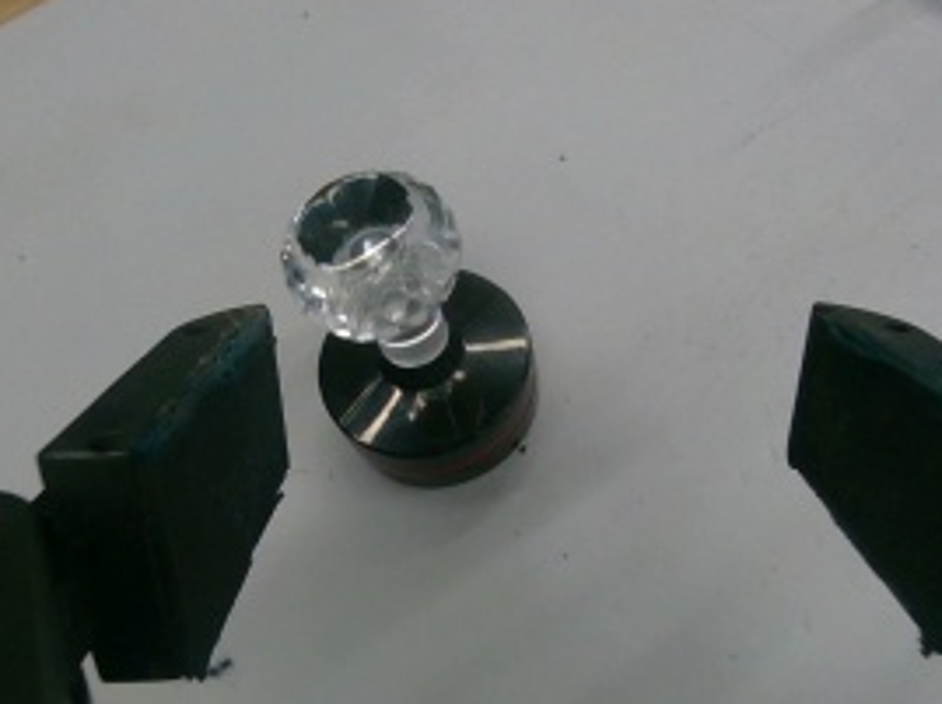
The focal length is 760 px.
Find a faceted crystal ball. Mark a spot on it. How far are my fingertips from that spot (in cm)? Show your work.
Where the fingertips would meet: pixel (535, 370), depth ~ 10.8 cm
Faceted crystal ball: pixel (369, 253), depth ~ 13.8 cm
Forward = object depth - fingertip depth = 13.8 - 10.8 = 3.0 cm
Right of the fingertips ~ -2.9 cm
Down from the fingertips ~ -2.3 cm
Total distance = sqrt(forward**2 + right**2 + down**2) = sqrt(3.0**2 + (-2.9)**2 + (-2.3)**2) = 4.8 cm
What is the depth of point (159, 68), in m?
0.279
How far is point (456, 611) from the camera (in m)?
0.179
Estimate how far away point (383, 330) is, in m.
0.150
